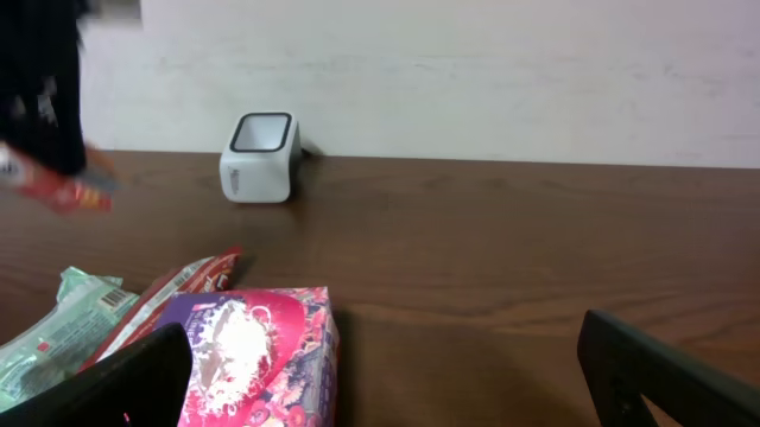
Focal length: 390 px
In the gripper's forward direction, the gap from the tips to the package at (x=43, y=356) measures 11.8cm.
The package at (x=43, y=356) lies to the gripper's left.
